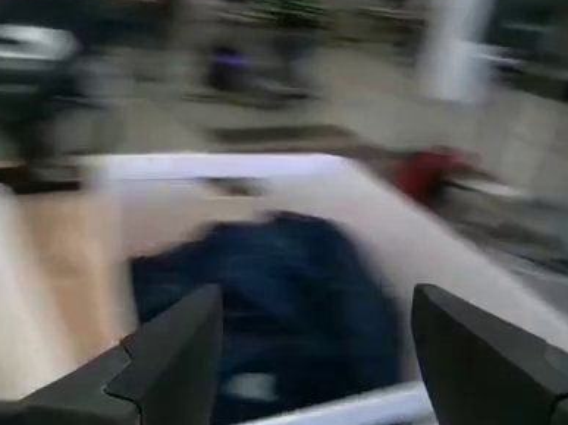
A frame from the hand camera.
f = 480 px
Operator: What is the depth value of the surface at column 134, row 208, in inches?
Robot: 19.5 in
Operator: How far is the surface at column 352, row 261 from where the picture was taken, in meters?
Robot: 0.419 m
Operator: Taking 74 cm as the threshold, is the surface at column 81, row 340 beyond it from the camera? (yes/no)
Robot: no
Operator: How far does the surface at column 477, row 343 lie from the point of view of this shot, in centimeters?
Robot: 7.6 cm
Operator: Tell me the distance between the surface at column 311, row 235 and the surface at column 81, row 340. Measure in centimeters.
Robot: 31.0 cm
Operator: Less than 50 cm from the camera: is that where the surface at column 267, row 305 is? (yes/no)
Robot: yes
